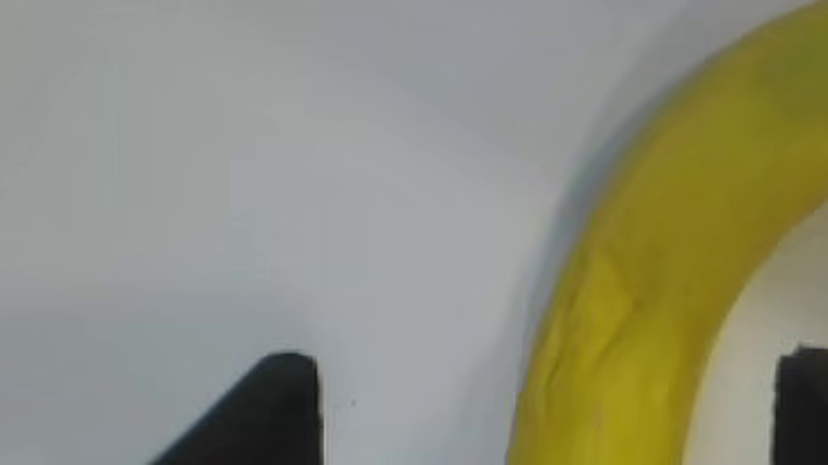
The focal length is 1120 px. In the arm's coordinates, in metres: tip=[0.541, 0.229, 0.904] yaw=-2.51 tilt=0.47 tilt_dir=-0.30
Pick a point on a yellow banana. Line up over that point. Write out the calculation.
Yellow banana: at (705, 245)
Spot straight below the gripper: (681, 311)
Error right in the image ≈ 0.004 m
Error up in the image ≈ 0.013 m
Image right, in the arm's axes = (cos(yaw), sin(yaw)) = (cos(-2.51), sin(-2.51)) = (-0.807, -0.590)
Image up, in the arm's axes = (-sin(yaw), cos(yaw)) = (0.590, -0.807)
Move = error right × image right + error up × image up = 0.004 × (-0.807, -0.590) + 0.013 × (0.590, -0.807) = (0.004, -0.013) m
Goal = tip + move = (0.541, 0.229) + (0.004, -0.013) = (0.545, 0.216) m
Distance to move = √(0.004² + (-0.013)²) = 0.014 m
Lined up before the move (within 0.02 m)? 0.014 < 0.02, so yes
